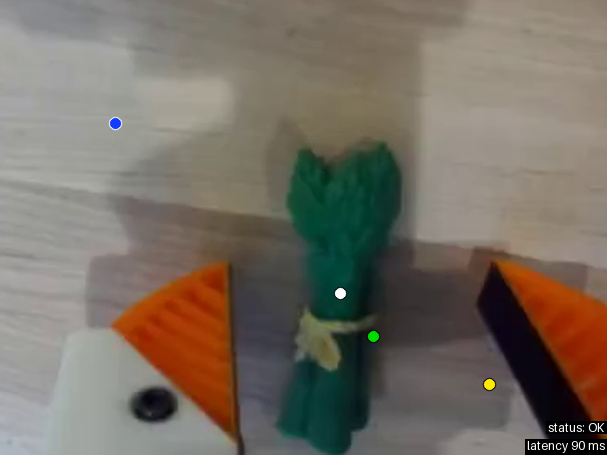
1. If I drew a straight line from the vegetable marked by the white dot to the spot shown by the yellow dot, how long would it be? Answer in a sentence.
The segment joining the vegetable marked by the white dot and the spot shown by the yellow dot has a length of 78 mm.
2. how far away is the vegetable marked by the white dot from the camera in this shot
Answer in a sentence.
Seen from the camera, the vegetable marked by the white dot lies at a depth of 186 mm.
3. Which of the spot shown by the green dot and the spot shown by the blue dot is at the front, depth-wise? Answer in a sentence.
Between the spot shown by the blue dot and the spot shown by the green dot, the nearer to the camera turns out to be the spot shown by the blue dot.
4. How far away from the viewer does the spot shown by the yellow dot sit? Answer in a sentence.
The spot shown by the yellow dot appears at a camera distance of 227 mm.
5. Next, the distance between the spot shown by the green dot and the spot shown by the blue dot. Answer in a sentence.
The spot shown by the blue dot lies at a distance from the spot shown by the green dot of about 113 mm.
